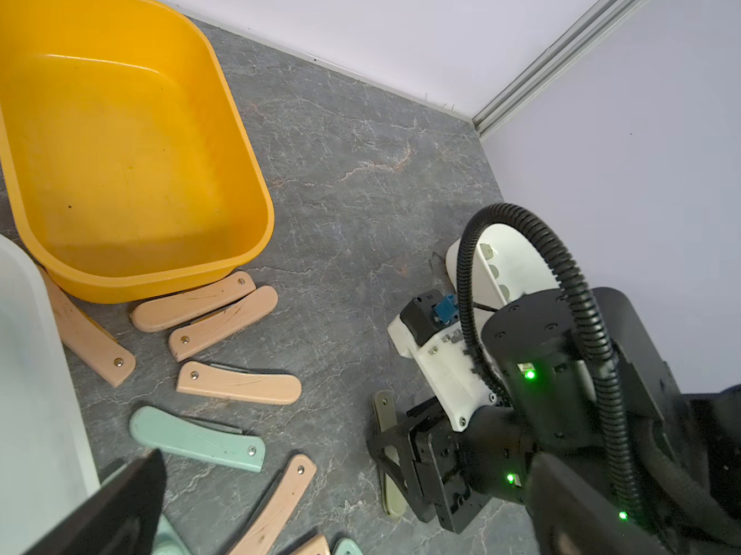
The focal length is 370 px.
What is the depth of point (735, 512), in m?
0.142
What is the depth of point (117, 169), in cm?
31.8
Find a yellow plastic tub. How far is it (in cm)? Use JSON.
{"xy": [139, 198], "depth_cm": 31.9}
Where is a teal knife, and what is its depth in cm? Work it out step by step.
Pixel: (161, 430)
Opposite edges: (130, 421), (263, 459)
Size in pixels = sqrt((263 - 130)^2 + (459 - 421)^2) = 138 px
True size ≈ 9.7 cm
Distance = focal length * true size / size in pixels = 370 * 9.7 / 138 = 26.0 cm
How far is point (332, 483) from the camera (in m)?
0.311
